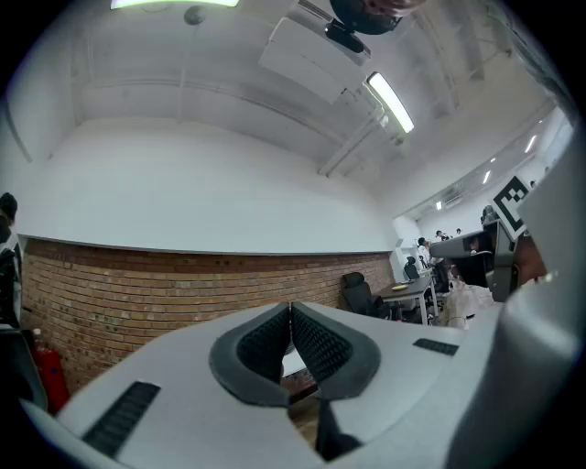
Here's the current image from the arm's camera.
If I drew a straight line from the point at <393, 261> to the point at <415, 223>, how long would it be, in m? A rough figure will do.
Close to 2.68 m.
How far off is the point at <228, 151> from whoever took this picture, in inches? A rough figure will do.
Roughly 54 in from the viewpoint.
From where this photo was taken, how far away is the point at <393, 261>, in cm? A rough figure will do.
258 cm or so.
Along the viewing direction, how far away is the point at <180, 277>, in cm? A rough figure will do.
I'd say 84 cm.
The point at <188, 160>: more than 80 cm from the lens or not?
yes
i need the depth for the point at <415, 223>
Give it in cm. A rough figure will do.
386 cm from the camera.
